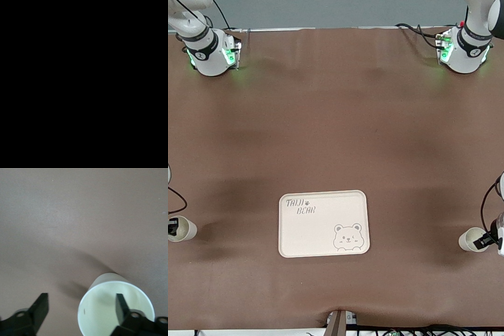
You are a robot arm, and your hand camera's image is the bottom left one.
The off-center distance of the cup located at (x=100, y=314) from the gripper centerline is 2.5cm to the right.
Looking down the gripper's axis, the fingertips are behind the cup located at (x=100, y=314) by 3.6cm.
